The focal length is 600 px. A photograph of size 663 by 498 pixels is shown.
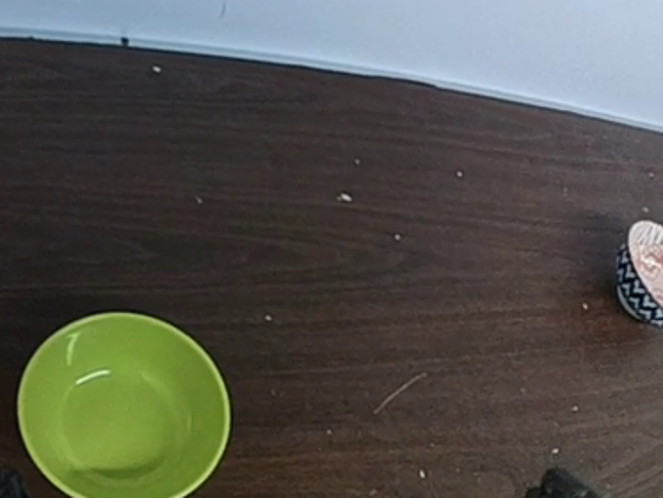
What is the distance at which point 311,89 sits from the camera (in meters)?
0.584

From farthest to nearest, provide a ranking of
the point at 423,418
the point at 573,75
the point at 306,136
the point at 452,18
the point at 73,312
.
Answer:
the point at 573,75 → the point at 452,18 → the point at 306,136 → the point at 423,418 → the point at 73,312

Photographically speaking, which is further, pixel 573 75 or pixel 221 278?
pixel 573 75

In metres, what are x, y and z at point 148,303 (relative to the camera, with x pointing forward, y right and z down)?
(0.390, -0.123, 0.038)

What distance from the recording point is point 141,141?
0.469 meters

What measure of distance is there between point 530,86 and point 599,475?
489 millimetres

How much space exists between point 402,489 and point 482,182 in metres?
0.326

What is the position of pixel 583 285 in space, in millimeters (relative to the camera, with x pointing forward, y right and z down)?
(554, 248, 38)

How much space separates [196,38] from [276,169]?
194 mm

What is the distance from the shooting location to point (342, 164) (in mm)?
534

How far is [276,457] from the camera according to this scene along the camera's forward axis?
1.185ft

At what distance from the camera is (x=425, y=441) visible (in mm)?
403

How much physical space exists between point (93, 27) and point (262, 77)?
18.1 cm

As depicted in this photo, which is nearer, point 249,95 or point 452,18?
point 249,95

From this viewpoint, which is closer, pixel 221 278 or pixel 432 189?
pixel 221 278

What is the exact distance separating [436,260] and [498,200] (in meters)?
0.123

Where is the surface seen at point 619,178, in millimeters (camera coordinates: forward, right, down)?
(693, 364, -82)

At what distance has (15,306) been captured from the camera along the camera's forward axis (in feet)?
1.157

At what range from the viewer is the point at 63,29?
0.530 m

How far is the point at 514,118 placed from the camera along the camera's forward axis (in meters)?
0.684

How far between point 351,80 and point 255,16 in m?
0.121

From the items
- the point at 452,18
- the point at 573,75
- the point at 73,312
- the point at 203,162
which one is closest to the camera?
the point at 73,312

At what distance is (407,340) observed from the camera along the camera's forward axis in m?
0.448
